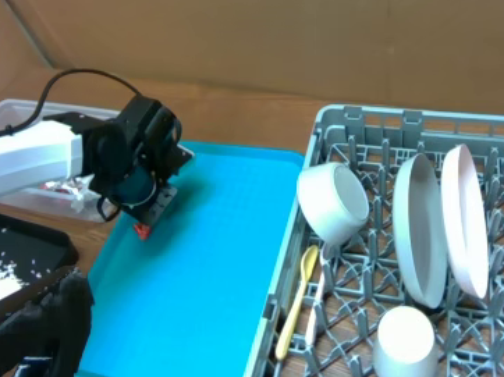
(1) Give me the side offset to the white plate near [467, 273], measured from the fingertips.
A. left: 18 centimetres B. right: 18 centimetres
Solution: B
(2) From the tips of the fingers, how far forward along the approach axis is the white plate near [467, 273]?
A. 30 centimetres B. 9 centimetres C. 17 centimetres
Solution: A
